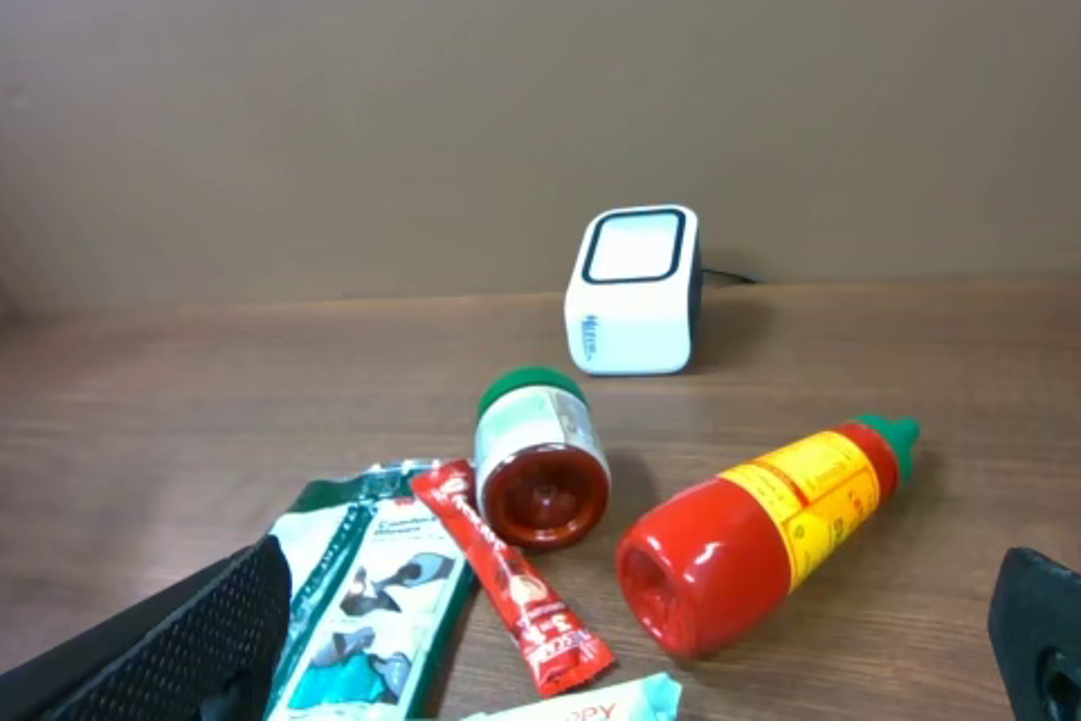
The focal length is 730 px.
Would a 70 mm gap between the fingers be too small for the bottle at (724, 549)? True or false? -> false
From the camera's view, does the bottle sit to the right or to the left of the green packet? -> right
